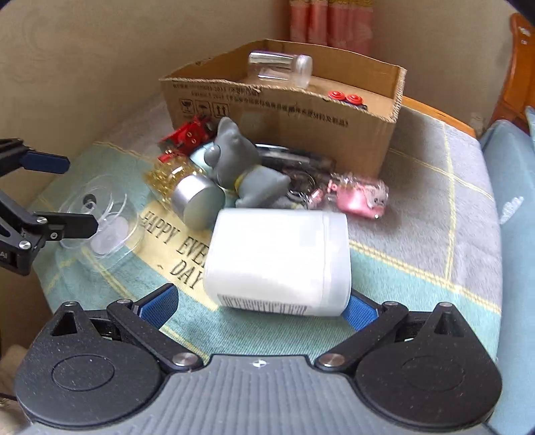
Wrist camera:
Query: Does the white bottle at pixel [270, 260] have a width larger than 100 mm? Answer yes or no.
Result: No.
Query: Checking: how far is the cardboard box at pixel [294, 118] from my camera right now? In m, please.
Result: 0.199 m.
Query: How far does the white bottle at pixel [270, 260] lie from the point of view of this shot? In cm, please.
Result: 14.1 cm.
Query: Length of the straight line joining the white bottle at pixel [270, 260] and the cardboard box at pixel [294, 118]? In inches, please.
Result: 5.1 in.
